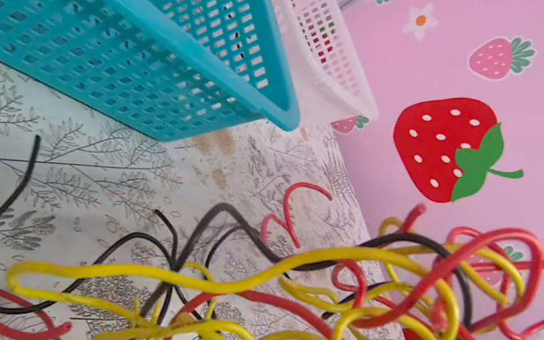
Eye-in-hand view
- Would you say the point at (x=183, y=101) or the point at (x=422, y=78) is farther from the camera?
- The point at (x=422, y=78) is further.
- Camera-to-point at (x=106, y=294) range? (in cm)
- Around 26.1 cm.
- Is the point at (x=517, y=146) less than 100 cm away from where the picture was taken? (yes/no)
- yes
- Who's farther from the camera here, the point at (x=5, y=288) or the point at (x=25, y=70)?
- The point at (x=25, y=70), it's more distant.
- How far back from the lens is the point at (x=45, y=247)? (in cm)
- Roughly 24.3 cm.
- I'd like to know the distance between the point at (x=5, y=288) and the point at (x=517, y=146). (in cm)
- About 72.4 cm, straight-line.
